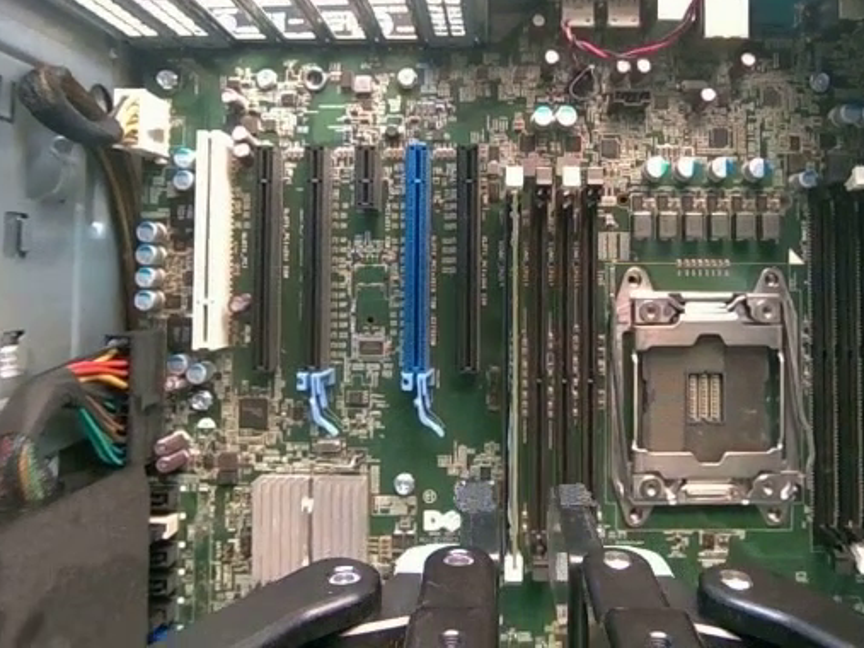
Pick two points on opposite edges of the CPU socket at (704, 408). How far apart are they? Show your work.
Real span ≈ 8.4 cm
Edges: (703, 293), (706, 504)
Span in the image = √((706 − 703)² + (504 − 293)²) = 211 px
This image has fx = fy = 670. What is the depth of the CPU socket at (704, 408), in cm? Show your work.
Depth = focal length × real span / span in the image = 670 × 8.4 / 211 = 26.7 cm
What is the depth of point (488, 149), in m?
0.277
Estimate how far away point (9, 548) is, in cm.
17.8
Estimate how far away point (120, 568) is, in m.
0.228
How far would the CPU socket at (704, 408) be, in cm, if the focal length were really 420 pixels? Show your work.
Depth = focal length × real span / span in the image = 420 × 8.4 / 211 = 16.7 cm
